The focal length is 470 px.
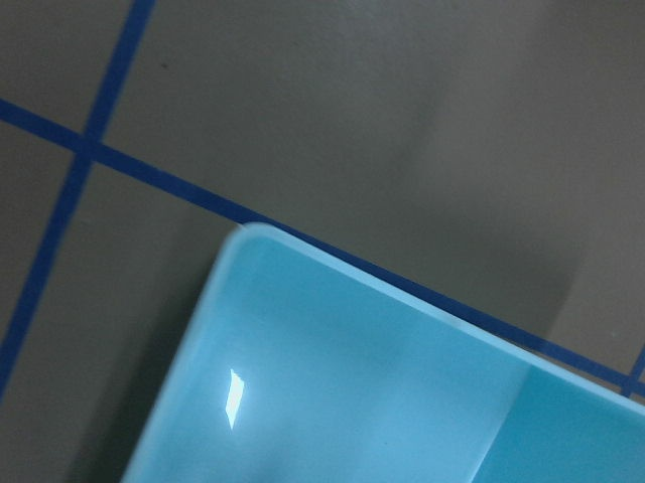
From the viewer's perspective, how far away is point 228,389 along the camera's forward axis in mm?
290

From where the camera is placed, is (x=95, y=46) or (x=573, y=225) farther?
(x=573, y=225)

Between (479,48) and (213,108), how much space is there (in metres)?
0.169

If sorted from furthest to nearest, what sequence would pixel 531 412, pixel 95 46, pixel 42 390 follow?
pixel 531 412 → pixel 42 390 → pixel 95 46

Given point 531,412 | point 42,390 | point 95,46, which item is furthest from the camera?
point 531,412

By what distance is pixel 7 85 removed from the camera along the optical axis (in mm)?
240

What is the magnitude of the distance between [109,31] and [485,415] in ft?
1.117

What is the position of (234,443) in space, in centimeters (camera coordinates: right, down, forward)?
(-5.6, 13.0, 29.6)

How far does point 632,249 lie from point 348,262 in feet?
0.706

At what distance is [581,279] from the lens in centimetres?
33.4

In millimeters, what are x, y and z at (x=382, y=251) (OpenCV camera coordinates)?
(39, 7, 300)

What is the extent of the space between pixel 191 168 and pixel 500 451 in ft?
0.928

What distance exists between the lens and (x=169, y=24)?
0.251 m

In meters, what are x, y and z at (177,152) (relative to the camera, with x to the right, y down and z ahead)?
(-0.082, -0.050, 0.263)

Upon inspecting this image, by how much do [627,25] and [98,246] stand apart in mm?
366

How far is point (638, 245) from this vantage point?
1.115ft

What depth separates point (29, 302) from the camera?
25.9cm

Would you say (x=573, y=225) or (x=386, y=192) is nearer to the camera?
(x=386, y=192)

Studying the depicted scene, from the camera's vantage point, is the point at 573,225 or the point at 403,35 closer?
the point at 403,35

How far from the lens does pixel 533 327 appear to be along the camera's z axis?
0.332 metres

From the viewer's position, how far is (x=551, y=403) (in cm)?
30.7

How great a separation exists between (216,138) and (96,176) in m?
0.069

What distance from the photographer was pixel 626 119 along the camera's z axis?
1.054ft
